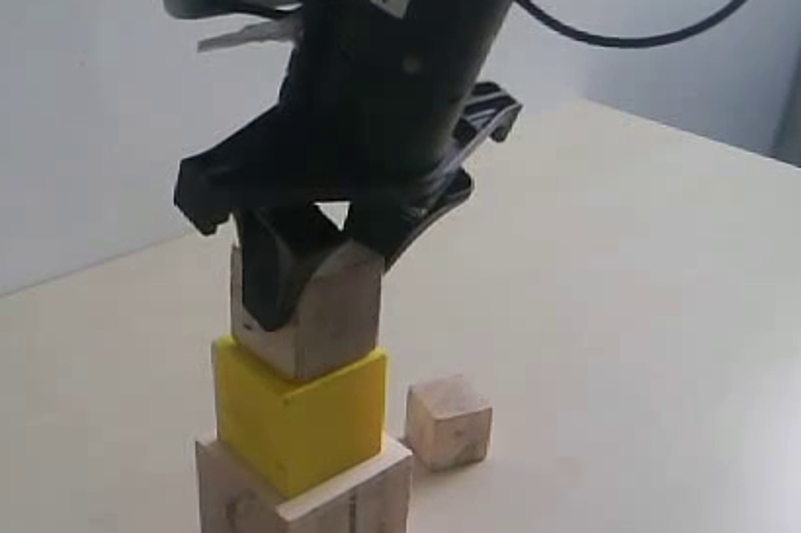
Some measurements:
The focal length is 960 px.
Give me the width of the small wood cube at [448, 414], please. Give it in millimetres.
approx. 52 millimetres
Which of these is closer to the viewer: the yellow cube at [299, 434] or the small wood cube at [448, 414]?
the yellow cube
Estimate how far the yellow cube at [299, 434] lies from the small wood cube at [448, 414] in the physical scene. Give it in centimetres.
approx. 16 centimetres
